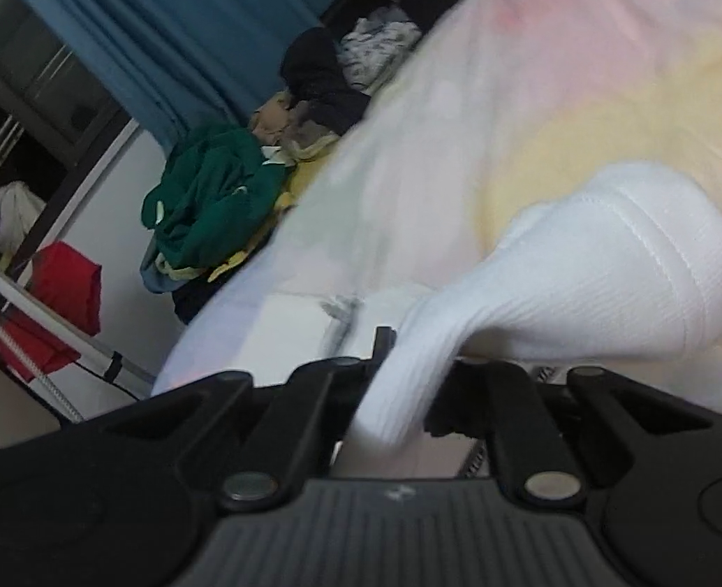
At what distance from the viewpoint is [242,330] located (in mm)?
537

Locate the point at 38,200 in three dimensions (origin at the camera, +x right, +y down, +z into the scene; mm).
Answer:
(-1402, -347, 1911)

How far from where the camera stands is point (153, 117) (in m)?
1.477

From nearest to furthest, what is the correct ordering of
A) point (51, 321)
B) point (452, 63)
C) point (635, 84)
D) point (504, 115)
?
point (635, 84) → point (504, 115) → point (452, 63) → point (51, 321)

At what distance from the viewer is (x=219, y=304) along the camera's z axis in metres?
0.584

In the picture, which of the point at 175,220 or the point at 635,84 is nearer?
the point at 635,84

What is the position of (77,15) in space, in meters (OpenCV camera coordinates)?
(-0.881, -0.792, 1.239)

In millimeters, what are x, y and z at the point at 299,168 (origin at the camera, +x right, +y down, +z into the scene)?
(-159, -317, 1302)

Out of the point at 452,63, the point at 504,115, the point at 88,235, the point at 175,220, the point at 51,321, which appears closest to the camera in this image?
the point at 504,115

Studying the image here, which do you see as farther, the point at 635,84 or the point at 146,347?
the point at 146,347

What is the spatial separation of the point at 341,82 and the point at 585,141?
37.42 inches

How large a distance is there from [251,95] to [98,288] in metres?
0.774

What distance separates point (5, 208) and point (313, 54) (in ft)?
5.339

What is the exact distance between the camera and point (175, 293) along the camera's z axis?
4.930 feet

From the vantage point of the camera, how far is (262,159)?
4.515ft

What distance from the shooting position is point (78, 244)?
62.44 inches

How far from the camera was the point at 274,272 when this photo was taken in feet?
1.868

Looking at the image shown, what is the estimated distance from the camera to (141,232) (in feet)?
5.423

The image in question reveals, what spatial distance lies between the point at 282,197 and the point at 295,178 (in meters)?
0.062

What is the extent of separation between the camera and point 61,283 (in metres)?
1.269

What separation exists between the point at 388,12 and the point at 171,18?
0.699 meters

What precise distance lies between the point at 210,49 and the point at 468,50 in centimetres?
121.5
